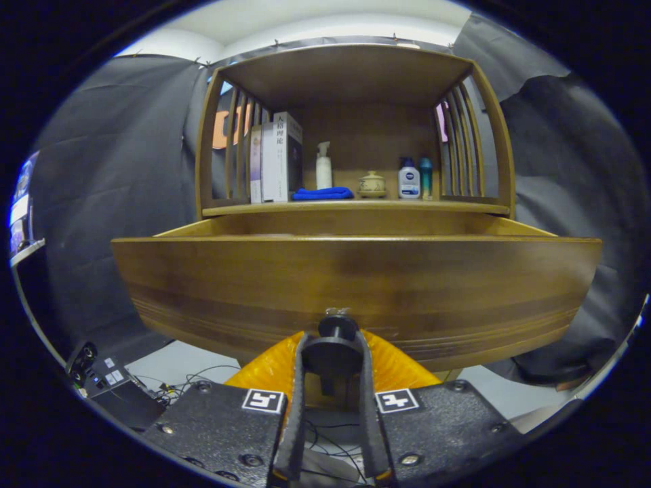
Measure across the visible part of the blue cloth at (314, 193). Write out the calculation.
True size ≈ 13.9 cm
Edges: (293, 194), (352, 192)
Size in the image = √((352 - 293)² + (194 - 192)²) = 59 px
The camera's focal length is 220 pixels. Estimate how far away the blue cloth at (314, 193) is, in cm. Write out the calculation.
Distance = focal length · true size / size in the image = 220 · 13.9 / 59 = 51.8 cm
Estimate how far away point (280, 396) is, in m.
0.061
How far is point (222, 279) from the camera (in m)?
0.143
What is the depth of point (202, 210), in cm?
33.5
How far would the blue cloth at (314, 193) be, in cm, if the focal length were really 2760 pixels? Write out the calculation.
Distance = focal length · true size / size in the image = 2760 · 13.9 / 59 = 650.2 cm
